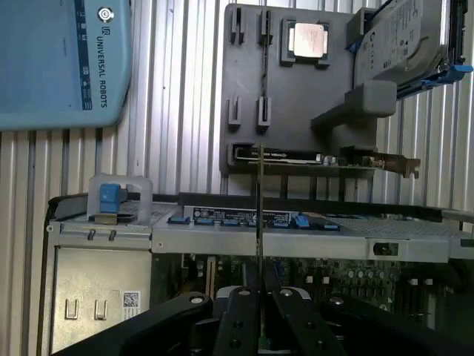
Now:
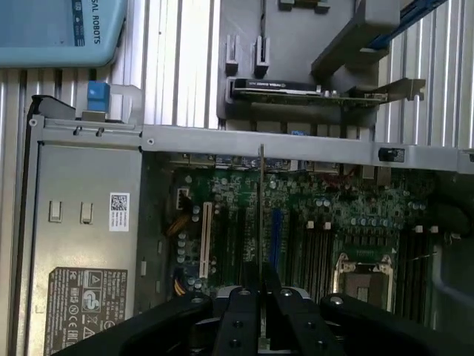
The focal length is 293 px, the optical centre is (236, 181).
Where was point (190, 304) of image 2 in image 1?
on the gripper
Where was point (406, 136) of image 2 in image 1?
[403, 188]
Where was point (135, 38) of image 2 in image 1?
[140, 96]
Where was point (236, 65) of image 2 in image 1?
[238, 125]
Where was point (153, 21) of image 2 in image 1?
[157, 78]
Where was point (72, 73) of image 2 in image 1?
[80, 130]
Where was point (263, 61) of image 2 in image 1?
[264, 120]
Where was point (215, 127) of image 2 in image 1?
[217, 180]
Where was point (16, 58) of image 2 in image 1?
[26, 123]
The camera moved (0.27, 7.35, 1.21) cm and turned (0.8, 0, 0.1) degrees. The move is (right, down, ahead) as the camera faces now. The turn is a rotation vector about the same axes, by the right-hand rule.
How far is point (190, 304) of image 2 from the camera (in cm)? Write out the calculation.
Same point in image 1: it moves with the camera, so can't triangulate
Depth ≈ 9.7 cm
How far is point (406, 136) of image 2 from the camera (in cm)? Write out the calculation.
Same point in image 1: (403, 188)
Lens distortion: small
Corrected for the turn = (403, 188) rotated by (-0.8, 0, -0.1) degrees = (403, 192)
Disparity in y = 192 - 136 = 56 px
Pixels from centre = 192 - 181 = 11 px
Depth = (focal length * move down - pixels from centre * move ahead) / disparity = (293 * 7.35 - 11 * 1.21) / 56 = (2153.55 - 13.31) / 56 = 2140.24 / 56 = 38.2 cm
